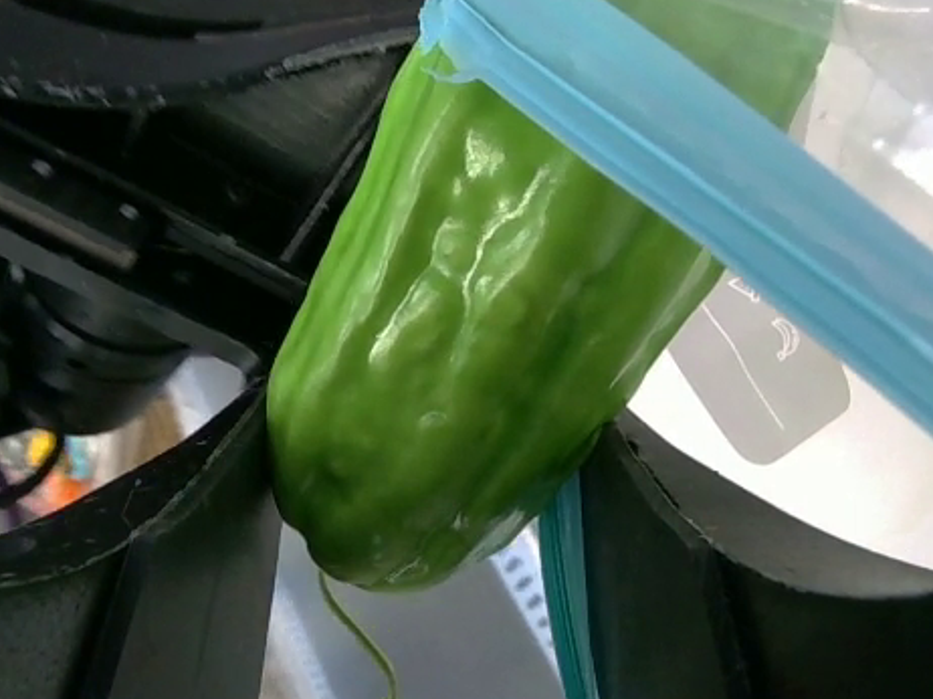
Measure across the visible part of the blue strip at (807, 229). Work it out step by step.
Real size ≈ 1.3 cm
Endpoints: (760, 290), (844, 183)
Size in pixels = √((844 − 760)² + (290 − 183)²) = 136 px
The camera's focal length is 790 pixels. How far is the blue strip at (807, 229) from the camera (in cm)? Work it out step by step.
Depth = focal length × real size / size in pixels = 790 × 1.3 / 136 = 7.6 cm
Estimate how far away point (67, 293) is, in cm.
18.8
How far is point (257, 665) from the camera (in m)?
0.114
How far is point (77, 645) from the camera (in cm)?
5.8
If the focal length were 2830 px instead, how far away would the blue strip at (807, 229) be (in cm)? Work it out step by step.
Depth = focal length × real size / size in pixels = 2830 × 1.3 / 136 = 27.1 cm
